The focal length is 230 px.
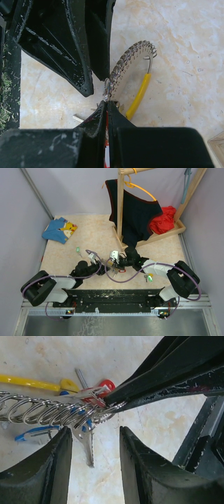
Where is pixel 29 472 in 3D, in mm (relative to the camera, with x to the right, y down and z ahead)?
(-28, 18, 76)

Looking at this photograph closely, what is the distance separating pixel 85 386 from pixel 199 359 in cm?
14.2

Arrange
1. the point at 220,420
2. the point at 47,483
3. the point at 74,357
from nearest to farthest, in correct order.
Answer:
the point at 47,483
the point at 74,357
the point at 220,420

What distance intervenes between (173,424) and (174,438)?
0.072 feet

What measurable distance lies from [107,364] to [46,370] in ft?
0.287

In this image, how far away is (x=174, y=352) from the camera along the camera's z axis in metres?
0.131

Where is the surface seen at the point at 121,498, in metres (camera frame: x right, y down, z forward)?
(0.010, 0.081, 0.246)

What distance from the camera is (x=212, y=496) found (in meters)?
0.039

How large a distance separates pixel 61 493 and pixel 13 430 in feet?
0.334

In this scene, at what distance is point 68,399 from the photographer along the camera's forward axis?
6.01 inches

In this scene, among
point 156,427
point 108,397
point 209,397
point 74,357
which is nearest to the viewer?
point 108,397

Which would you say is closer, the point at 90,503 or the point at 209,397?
the point at 90,503

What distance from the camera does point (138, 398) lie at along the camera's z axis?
0.148 metres

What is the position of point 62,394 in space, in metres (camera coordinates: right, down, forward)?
(-0.049, -0.025, 0.221)

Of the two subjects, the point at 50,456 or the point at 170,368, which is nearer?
the point at 50,456

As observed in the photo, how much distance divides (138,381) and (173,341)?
4.2 centimetres

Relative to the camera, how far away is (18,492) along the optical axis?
0.048m

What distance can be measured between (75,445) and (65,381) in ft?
0.216

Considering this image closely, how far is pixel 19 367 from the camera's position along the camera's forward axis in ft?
0.653

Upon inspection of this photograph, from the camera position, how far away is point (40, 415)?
0.138 metres

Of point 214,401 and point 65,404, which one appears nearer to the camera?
point 65,404

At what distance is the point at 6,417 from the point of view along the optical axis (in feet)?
0.448

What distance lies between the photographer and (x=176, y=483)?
0.220 feet
